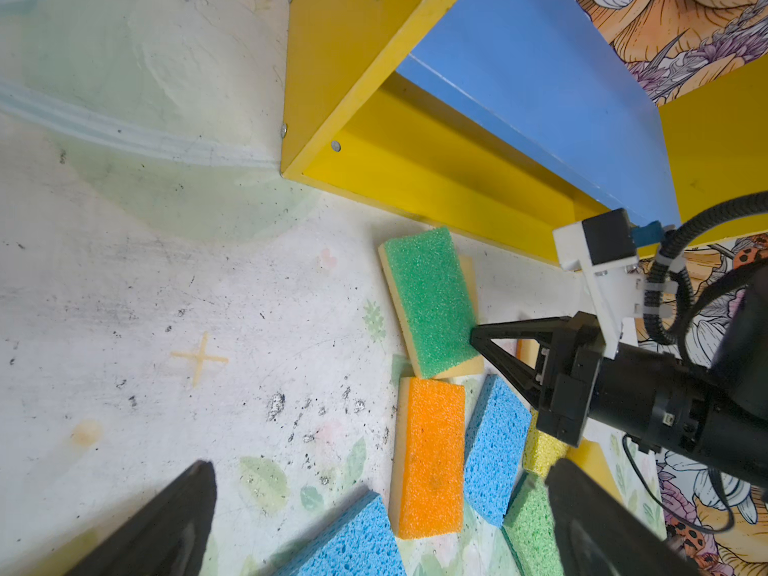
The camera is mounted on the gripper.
So, is the orange rectangular sponge at pixel (428,459) currently right of my fingers? Return a boolean.
Answer: True
Is the robot hand farther left than the blue sponge at pixel (350,563)? Return a boolean.
Answer: False
If someone slid the green-topped sponge at pixel (421,263) over to the green sponge at pixel (529,523), would it travel up or down in the frame?
Answer: down
Hey, the gripper's getting a bit close to the green-topped sponge at pixel (421,263) — which way should it scoot sideways to back off?
Answer: left
